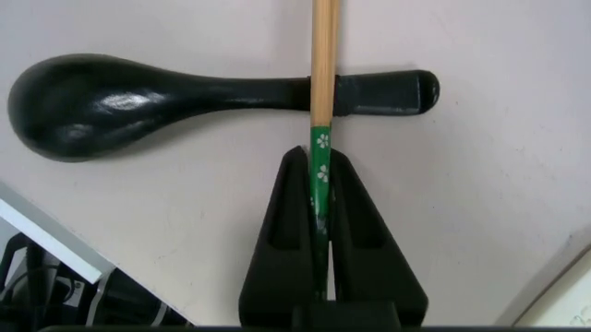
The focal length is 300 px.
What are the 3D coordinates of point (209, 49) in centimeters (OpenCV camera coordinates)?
(-3.5, -4.8, 12.4)

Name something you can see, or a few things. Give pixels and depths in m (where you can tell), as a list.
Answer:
- black spoon (138,97): 0.099 m
- bench (500,184): 0.138 m
- chopstick (322,55)

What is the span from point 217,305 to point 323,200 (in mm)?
68

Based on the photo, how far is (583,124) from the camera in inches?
5.64

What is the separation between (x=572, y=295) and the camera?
132mm

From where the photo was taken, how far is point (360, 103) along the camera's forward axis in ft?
0.385

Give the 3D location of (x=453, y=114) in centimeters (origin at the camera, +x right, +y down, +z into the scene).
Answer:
(7.3, -2.3, 13.6)

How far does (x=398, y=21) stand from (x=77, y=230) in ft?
0.530

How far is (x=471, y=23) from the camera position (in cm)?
13.7

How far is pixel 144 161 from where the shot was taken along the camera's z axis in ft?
0.399

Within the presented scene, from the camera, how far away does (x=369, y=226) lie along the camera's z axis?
88mm

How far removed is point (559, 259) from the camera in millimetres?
142

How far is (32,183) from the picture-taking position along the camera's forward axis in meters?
0.118

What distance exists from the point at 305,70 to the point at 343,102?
2.5cm

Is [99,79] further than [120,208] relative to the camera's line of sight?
No

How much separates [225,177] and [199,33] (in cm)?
6.1

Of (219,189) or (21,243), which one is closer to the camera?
(219,189)

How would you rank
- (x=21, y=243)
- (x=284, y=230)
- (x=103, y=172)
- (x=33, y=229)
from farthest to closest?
(x=21, y=243)
(x=33, y=229)
(x=103, y=172)
(x=284, y=230)
